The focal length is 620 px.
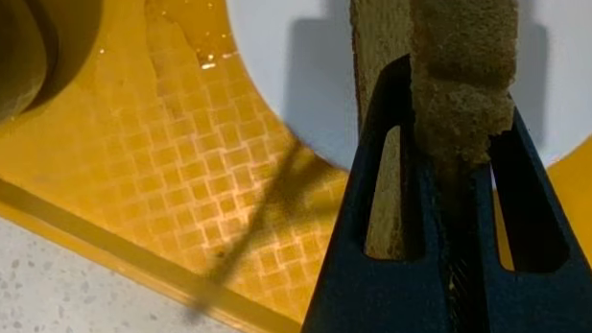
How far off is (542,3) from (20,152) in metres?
0.255

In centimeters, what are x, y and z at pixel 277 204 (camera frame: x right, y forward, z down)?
(-0.8, 30.4, 1.8)

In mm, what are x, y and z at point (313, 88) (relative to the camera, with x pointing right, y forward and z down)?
(8, 285, -37)

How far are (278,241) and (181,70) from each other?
0.308ft

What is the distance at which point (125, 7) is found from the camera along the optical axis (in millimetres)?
293

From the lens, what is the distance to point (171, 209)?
0.305 metres

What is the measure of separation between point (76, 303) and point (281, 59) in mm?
153

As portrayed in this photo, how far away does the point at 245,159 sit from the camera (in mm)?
301

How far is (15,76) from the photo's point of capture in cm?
24.6

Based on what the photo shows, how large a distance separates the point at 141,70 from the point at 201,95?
0.030 metres

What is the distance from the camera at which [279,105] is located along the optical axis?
0.923 feet

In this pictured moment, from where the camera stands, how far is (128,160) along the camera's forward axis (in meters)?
0.303

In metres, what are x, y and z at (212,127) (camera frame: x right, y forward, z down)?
(-0.039, 0.300, -0.019)

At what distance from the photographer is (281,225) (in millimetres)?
305

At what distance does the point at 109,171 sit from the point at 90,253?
0.125 ft

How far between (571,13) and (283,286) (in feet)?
0.631

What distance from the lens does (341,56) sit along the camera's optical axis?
0.927ft

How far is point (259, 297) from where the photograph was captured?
1.016ft
